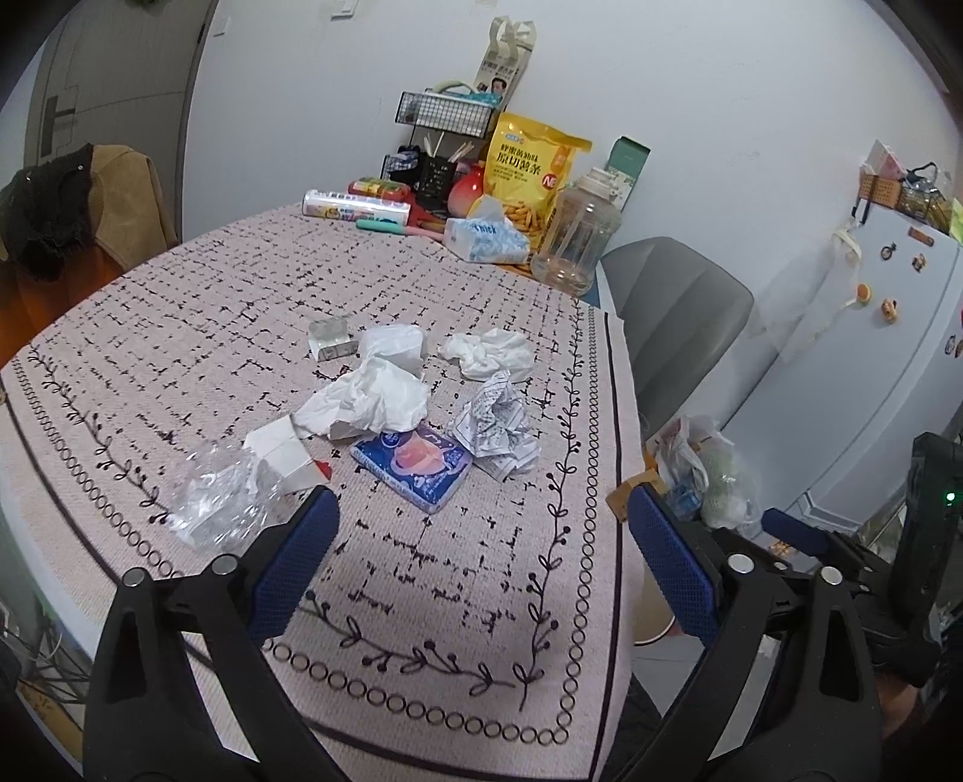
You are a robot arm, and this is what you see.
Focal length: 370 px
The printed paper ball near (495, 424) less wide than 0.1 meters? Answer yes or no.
yes
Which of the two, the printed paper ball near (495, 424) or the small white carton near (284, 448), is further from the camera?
the printed paper ball
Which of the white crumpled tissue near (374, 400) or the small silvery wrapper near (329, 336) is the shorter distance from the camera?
the white crumpled tissue
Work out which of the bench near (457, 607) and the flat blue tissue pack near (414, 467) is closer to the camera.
the bench
